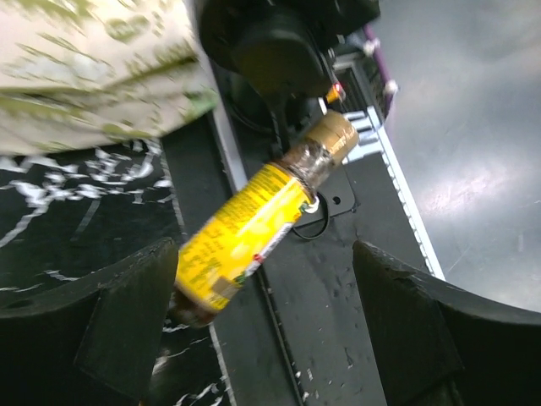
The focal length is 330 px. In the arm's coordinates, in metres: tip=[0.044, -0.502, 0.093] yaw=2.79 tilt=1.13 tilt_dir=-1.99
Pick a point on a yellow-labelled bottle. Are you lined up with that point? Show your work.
Yellow-labelled bottle: at (245, 241)
Spot straight below the gripper: (258, 258)
Gap right in the image ≈ -0.008 m
Gap up in the image ≈ 0.009 m
Image right, in the arm's axes = (cos(yaw), sin(yaw)) = (cos(2.79), sin(2.79)) = (-0.939, 0.344)
Image up, in the arm's axes = (-sin(yaw), cos(yaw)) = (-0.344, -0.939)
Move = gap right * image right + gap up * image up = -0.008 * (-0.939, 0.344) + 0.009 * (-0.344, -0.939) = (0.004, -0.011) m
Goal = tip + move = (0.044, -0.502) + (0.004, -0.011) = (0.048, -0.513) m
Length of the move = sqrt(0.004^2 + (-0.011)^2) = 0.012 m
Lined up (within 0.02 m)? 0.012 < 0.02, so yes
